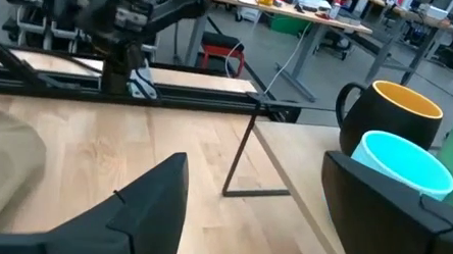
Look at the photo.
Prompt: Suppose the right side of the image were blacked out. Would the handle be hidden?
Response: yes

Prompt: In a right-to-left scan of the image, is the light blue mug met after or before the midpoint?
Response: before

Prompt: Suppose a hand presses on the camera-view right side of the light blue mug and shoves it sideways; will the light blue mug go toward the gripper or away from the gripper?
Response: toward the gripper

